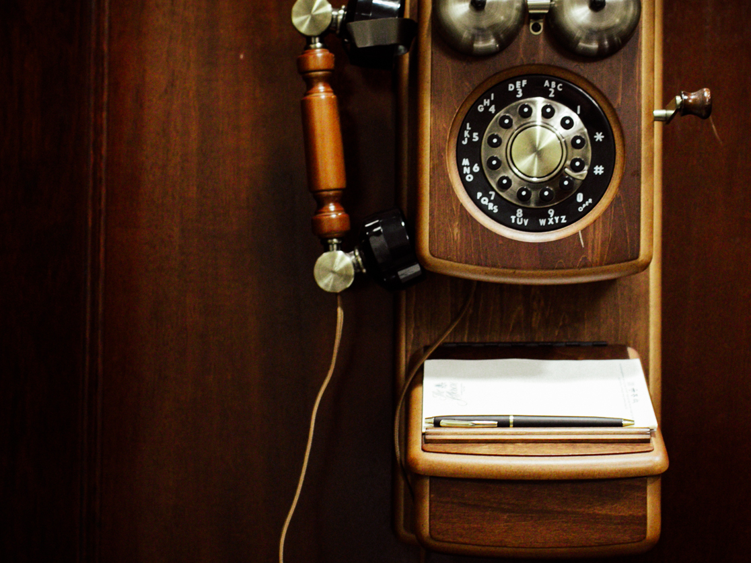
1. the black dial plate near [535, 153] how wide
My estimate is 11.1 centimeters.
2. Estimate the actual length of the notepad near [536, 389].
around 15.6 centimeters
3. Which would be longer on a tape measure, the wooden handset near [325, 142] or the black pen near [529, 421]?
It'd be the wooden handset.
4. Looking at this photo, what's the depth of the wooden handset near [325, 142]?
I'd estimate 64.2 centimeters.
